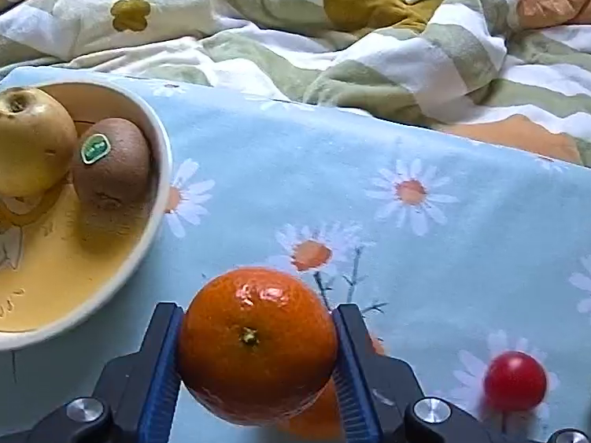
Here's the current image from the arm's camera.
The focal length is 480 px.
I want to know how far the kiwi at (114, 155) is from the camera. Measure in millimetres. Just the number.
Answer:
270
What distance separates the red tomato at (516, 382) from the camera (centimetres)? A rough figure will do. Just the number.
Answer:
19
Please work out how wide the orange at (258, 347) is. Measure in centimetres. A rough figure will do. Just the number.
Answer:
3
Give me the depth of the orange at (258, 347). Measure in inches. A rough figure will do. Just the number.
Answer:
4
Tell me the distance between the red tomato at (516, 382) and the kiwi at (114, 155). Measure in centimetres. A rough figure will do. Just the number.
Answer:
25
